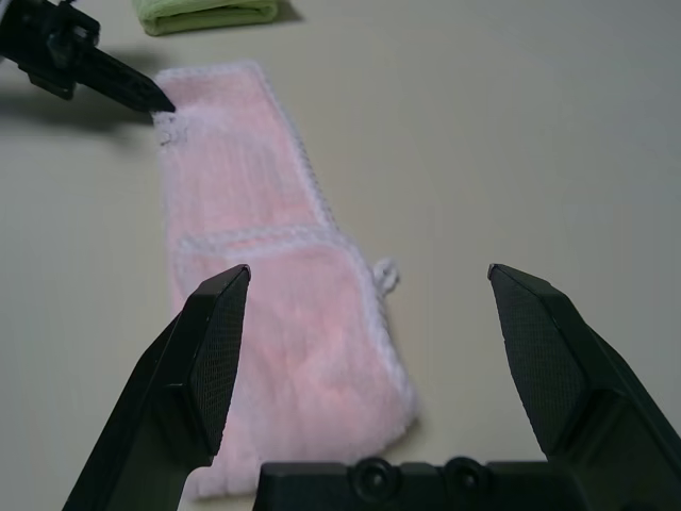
In this image, the depth of the towel at (277, 320) is roughly 27 cm.
Point (596, 376) and point (527, 68) differ in depth, and the closer of them is point (596, 376).
The difference in camera distance, point (281, 86) minus point (459, 258), is 9 cm.
As the crow flies, point (527, 68) to the towel at (277, 320) is 34 cm.
